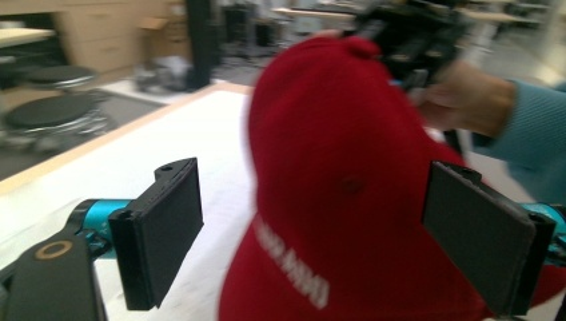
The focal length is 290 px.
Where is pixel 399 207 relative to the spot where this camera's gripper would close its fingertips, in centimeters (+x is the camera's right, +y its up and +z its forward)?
(4.0, -1.3, 0.9)

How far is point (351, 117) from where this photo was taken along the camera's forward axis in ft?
0.41

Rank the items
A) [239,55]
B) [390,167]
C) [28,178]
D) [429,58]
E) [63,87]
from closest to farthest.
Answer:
1. [390,167]
2. [429,58]
3. [28,178]
4. [63,87]
5. [239,55]

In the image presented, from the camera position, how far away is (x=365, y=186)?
0.409ft

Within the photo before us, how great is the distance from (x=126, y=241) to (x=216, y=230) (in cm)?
26.6

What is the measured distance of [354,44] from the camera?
0.13m

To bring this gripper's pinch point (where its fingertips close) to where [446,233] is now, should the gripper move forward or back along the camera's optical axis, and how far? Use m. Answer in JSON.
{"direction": "back", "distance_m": 0.031}

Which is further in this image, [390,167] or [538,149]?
[538,149]

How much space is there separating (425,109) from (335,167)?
0.17m

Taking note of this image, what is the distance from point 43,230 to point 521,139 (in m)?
0.48

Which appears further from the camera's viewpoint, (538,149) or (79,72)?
(79,72)

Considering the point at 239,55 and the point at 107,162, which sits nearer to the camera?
the point at 107,162

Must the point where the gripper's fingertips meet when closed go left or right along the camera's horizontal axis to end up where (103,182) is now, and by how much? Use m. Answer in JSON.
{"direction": "left", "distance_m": 0.251}

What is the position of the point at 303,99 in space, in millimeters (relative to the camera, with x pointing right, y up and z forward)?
(9, 28, 131)

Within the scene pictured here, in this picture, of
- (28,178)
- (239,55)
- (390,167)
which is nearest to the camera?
(390,167)

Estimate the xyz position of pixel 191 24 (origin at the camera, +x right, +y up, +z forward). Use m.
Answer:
(-0.468, 0.693, 1.473)

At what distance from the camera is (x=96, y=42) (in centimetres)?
243.5

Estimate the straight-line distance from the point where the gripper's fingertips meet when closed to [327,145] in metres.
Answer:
0.02

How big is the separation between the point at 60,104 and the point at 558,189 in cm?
152.5

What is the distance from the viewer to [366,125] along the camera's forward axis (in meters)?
0.12

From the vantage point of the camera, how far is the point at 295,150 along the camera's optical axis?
5.15 inches

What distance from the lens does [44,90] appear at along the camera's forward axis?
1354 mm

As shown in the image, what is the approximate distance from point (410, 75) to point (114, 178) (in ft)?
1.27

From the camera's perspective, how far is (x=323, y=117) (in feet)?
0.42

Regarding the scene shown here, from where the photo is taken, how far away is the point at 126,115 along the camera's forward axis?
2061 mm

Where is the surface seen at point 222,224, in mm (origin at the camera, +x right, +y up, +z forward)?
(-69, -72, 330)

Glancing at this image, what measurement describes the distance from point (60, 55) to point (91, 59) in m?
0.25
